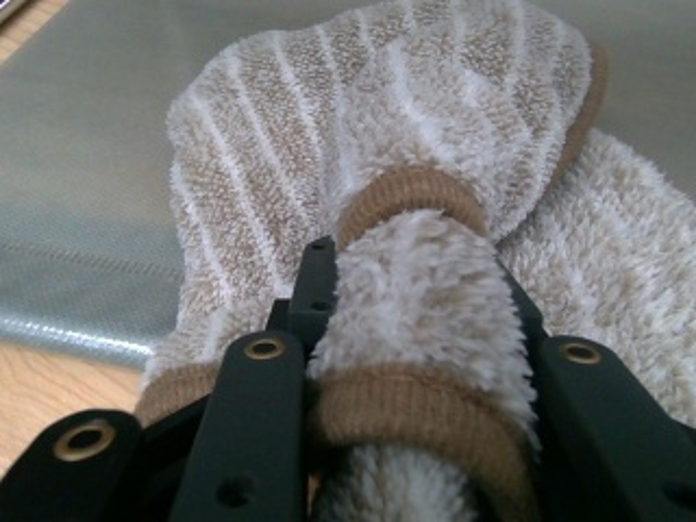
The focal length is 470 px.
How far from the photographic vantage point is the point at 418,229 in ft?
0.272

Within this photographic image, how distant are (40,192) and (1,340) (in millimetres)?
52

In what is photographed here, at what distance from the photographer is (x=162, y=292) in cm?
13.1

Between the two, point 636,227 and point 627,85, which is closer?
point 636,227

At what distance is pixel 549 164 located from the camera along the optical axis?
0.106 metres

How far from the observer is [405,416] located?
61mm

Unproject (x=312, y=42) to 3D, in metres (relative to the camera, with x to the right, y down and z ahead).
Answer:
(-0.009, -0.055, 0.119)

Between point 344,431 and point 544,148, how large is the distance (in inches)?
3.08

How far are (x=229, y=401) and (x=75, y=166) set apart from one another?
5.22 inches

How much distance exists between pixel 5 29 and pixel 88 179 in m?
0.110

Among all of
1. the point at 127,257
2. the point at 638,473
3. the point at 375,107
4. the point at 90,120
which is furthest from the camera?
the point at 90,120

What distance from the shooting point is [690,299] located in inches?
3.86

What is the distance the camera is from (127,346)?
0.402 ft

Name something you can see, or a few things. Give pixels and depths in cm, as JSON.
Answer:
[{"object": "fluffy beige striped sock", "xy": [386, 120], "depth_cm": 9.7}]

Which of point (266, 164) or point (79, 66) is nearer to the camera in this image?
point (266, 164)

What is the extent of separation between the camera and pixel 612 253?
0.107 m

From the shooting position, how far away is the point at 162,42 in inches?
7.77

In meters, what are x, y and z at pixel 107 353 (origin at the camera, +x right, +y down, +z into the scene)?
(-0.061, 0.024, 0.122)
